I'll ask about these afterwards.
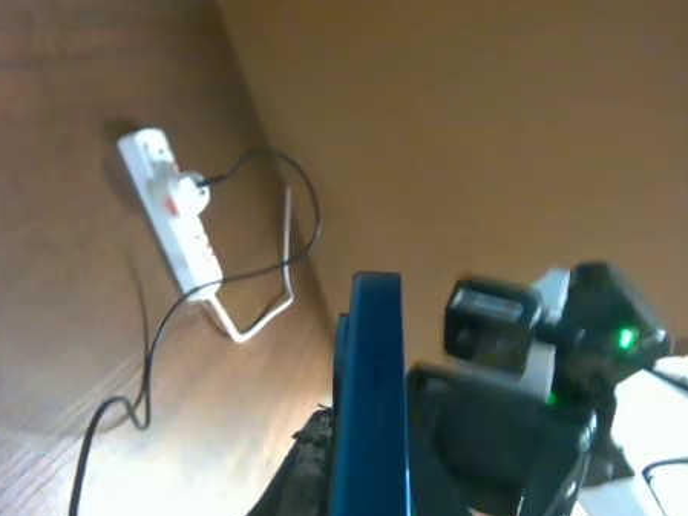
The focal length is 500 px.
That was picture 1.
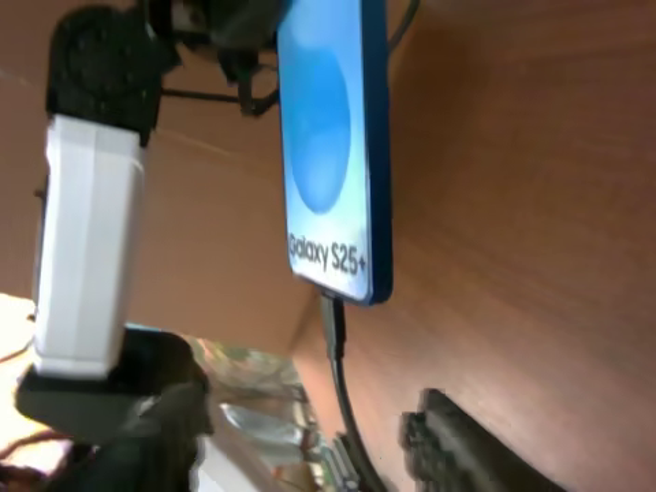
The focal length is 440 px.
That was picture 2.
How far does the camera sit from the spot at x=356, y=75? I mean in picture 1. 861 millimeters
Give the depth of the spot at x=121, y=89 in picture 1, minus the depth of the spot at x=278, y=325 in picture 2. -401 millimeters
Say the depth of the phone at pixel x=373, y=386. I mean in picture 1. 88 millimeters
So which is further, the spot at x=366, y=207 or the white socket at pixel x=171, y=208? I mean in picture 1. The spot at x=366, y=207
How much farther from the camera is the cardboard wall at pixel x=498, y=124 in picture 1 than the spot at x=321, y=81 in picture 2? 682 millimeters
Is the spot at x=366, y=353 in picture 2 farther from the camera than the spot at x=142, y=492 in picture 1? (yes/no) Yes
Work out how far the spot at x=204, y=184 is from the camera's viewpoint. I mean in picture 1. 603 millimeters
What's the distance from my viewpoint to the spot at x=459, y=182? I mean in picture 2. 615 millimeters
